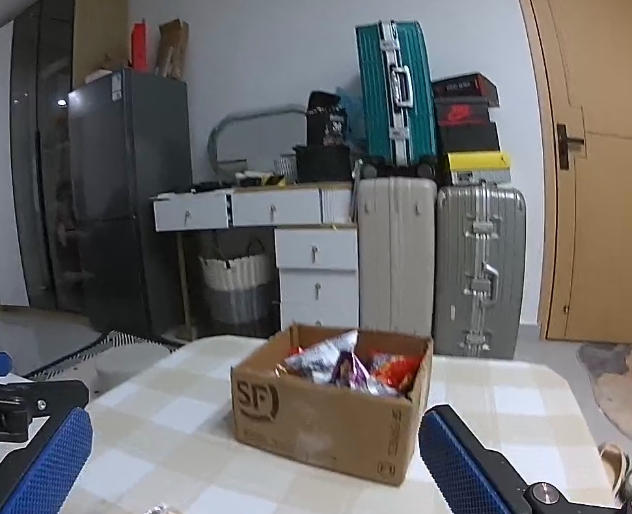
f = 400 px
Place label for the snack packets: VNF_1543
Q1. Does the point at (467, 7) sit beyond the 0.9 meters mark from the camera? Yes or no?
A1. yes

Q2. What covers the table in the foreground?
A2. A pale checked cloth

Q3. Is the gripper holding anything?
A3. No, it isn't holding anything

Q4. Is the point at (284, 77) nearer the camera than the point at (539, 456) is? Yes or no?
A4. no

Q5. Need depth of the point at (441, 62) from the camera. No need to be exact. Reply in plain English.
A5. Looks like 2.1 meters.

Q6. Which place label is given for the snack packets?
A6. The place label for the snack packets is VNF_1543.

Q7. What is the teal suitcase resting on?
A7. A pale upright suitcase

